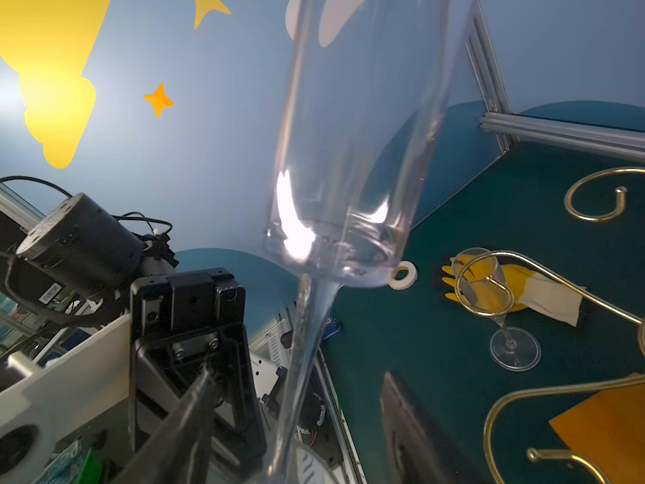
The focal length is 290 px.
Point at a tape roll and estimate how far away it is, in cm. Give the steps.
Pixel: (414, 276)
Edges: (390, 287), (414, 265)
Span in the image = sqrt((414 - 390)^2 + (287 - 265)^2) = 33 px
Real span ≈ 7.6 cm
Distance = focal length * real span / span in the image = 290 * 7.6 / 33 = 66.8 cm
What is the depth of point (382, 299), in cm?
71.0
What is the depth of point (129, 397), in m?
0.175
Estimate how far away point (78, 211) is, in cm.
20.1
